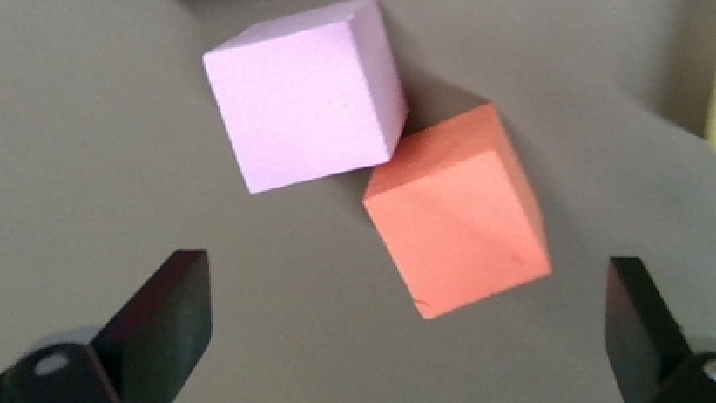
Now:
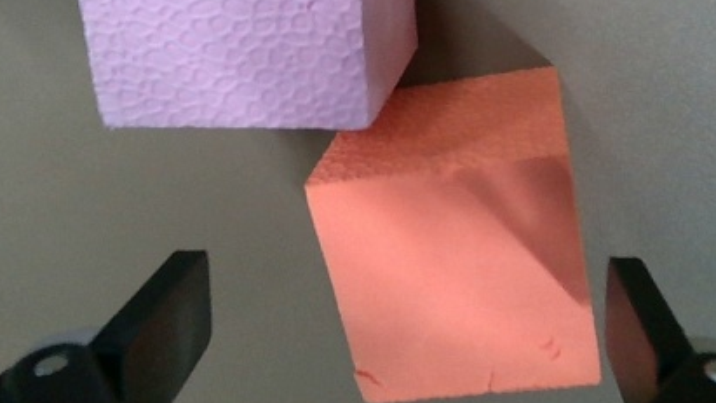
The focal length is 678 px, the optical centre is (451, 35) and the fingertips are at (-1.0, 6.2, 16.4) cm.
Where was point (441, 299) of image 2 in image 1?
[451, 246]
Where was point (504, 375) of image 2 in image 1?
[497, 282]
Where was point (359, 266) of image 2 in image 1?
[403, 237]
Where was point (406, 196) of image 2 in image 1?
[419, 192]
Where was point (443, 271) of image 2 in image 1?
[448, 229]
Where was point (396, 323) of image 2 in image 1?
[431, 266]
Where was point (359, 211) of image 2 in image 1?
[395, 207]
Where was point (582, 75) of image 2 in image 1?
[508, 102]
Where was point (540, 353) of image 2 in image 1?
[513, 263]
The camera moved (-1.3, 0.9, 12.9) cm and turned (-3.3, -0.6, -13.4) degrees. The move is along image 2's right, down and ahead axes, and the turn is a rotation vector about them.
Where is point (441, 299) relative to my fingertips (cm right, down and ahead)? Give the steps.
In image 1: (451, 246)
Lens distortion: small
With the camera's turn undone = (451, 246) rotated by (3.3, 0.6, 13.4) degrees = (414, 199)
Disparity in y = 199 - 299 = -100 px
Pixels from centre = 199 - 35 = 164 px
Depth = (focal length * move down - pixels from centre * move ahead) / disparity = (678 * 0.9 - 164 * 12.9) / (-100) = (610.2 - 2115.6) / (-100) = -1505.4 / (-100) = 15.1 cm
Right of the camera = (x - centre x) * depth / focal length = (441 - 451) * 15.1 / 678 = -0.2 cm
Down from the camera = (y - centre y) * depth / focal length = (299 - 35) * 15.1 / 678 = 5.9 cm
From the fingertips = (right, down, depth) - fingertips = (-0.2, 5.9, 15.1) - (-1.0, 6.2, 16.4) = (0.8, -0.3, -1.3) cm
Would the fingertips close on that exact spot? yes
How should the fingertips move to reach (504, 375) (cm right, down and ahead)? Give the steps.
In image 1: (497, 282)
Lens distortion: small
With the camera's turn undone = (497, 282) rotated by (3.3, 0.6, 13.4) degrees = (450, 244)
Disparity in y = 244 - 375 = -131 px
Pixels from centre = 244 - 35 = 209 px
Depth = (focal length * move down - pixels from centre * move ahead) / disparity = (678 * 0.9 - 209 * 12.9) / (-131) = (610.2 - 2696.1) / (-131) = -2085.9 / (-131) = 15.9 cm
Right of the camera = (x - centre x) * depth / focal length = (504 - 451) * 15.9 / 678 = 1.2 cm
Down from the camera = (y - centre y) * depth / focal length = (375 - 35) * 15.9 / 678 = 8.0 cm
From the fingertips = (right, down, depth) - fingertips = (1.2, 8.0, 15.9) - (-1.0, 6.2, 16.4) = (2.2, 1.8, -0.5) cm
Would the fingertips close on that exact spot? no
